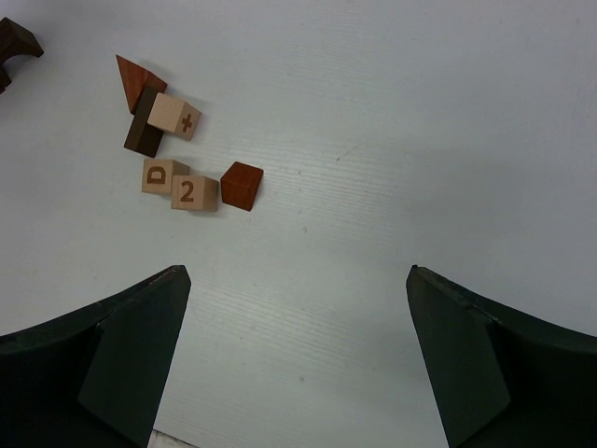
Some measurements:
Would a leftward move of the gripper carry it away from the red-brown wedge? no
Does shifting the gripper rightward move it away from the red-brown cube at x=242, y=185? yes
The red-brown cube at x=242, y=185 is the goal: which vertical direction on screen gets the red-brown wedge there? down
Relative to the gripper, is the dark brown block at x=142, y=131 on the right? no
